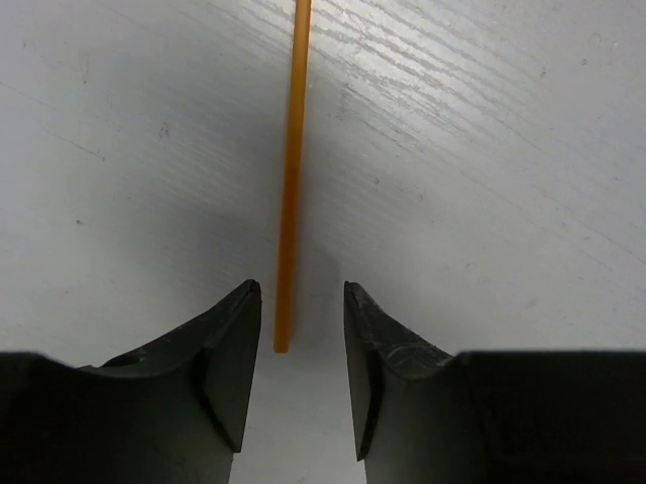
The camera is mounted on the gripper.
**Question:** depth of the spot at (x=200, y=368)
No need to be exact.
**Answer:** 7 cm.

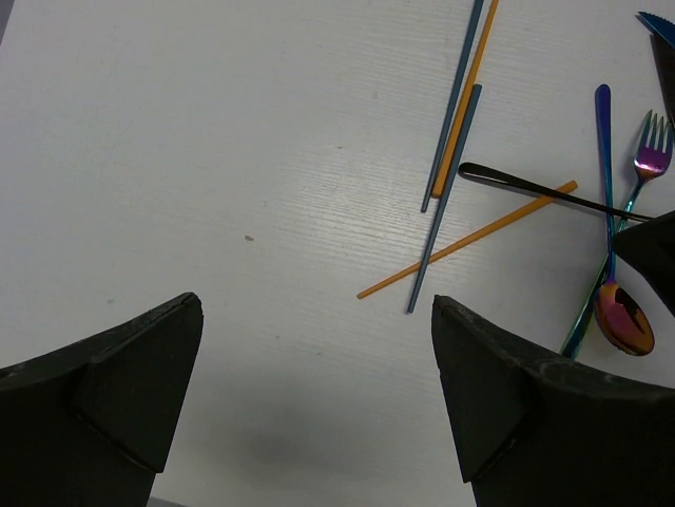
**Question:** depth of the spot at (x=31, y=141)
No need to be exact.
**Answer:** 34 cm.

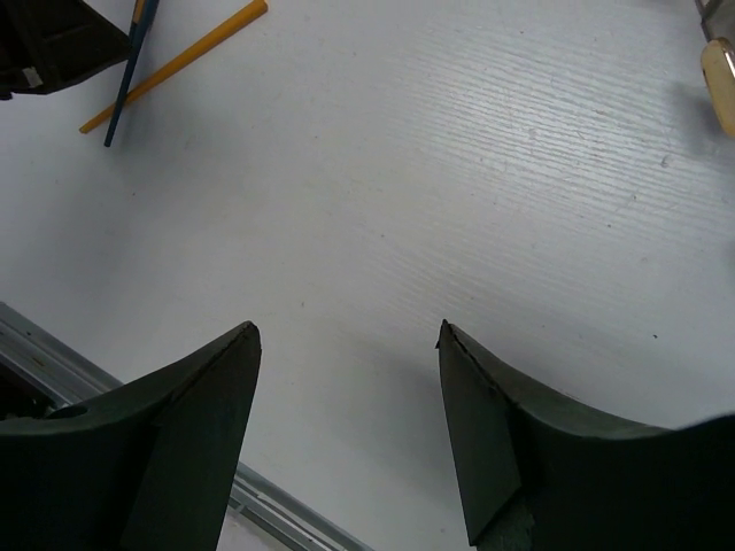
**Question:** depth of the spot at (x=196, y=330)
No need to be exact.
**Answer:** 34 cm.

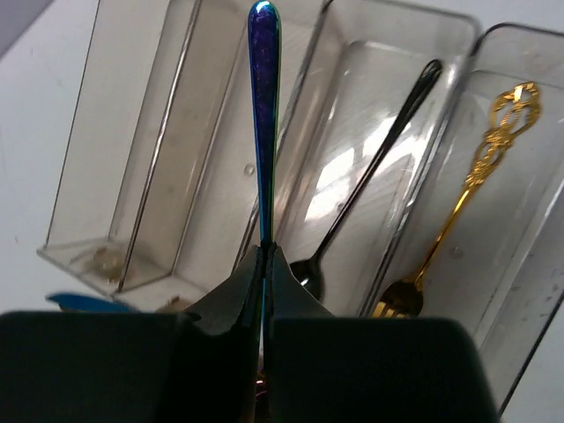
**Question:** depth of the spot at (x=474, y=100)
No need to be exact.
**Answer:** 21 cm.

